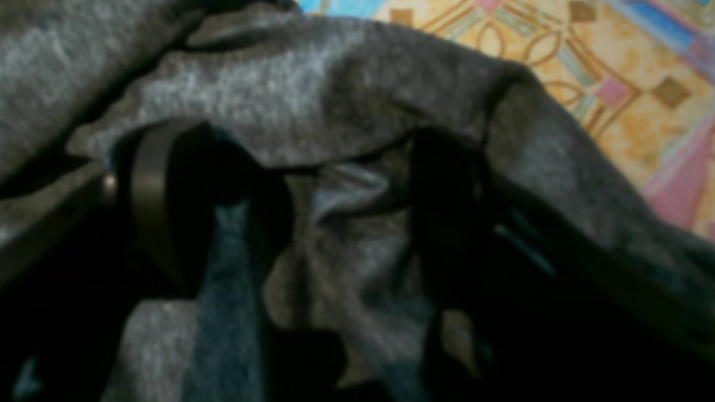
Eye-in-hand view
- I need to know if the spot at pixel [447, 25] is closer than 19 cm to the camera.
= Yes.
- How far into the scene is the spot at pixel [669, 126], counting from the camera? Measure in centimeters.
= 13.1
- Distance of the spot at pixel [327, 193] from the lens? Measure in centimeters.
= 10.7
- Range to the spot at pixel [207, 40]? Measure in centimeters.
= 11.0
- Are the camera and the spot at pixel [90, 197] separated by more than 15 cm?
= No.
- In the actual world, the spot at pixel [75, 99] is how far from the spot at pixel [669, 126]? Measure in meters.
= 0.164
